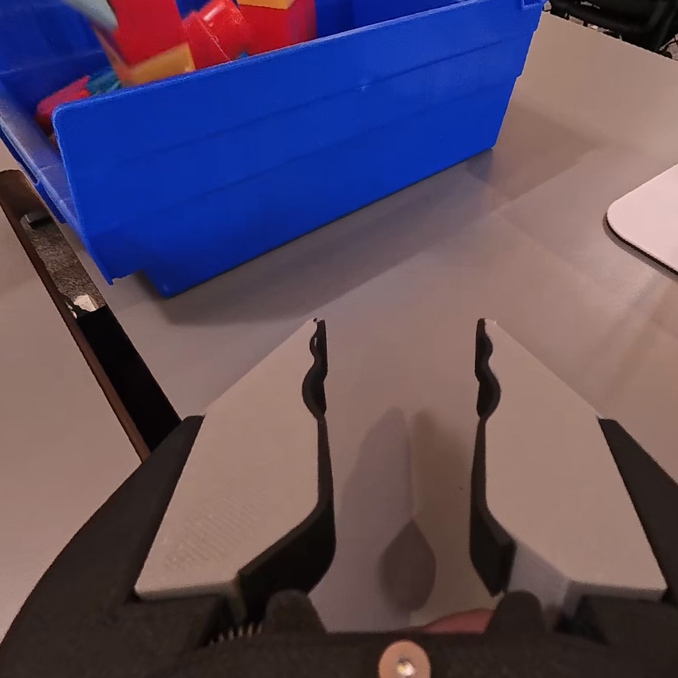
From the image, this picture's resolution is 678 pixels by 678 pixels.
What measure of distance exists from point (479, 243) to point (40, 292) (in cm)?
24.7

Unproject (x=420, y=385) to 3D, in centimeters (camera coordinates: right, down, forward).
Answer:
(4.1, 2.3, 20.7)

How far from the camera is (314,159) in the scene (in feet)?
0.80

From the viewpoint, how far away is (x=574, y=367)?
205 millimetres

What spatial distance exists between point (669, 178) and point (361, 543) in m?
0.33

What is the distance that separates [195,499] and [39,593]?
0.87 inches

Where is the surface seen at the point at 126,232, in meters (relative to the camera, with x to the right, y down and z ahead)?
(-0.088, -0.045, 0.212)

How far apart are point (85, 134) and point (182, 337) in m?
0.09

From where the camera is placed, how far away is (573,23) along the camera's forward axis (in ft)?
1.65

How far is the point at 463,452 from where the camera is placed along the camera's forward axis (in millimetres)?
183

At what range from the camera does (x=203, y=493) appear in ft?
0.26

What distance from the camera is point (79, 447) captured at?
0.20 m

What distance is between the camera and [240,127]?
207 millimetres

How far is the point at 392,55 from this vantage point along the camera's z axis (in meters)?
0.23

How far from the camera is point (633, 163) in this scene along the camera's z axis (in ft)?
1.04

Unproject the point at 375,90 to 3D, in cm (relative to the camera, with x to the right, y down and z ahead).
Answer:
(2.3, -12.7, 23.6)
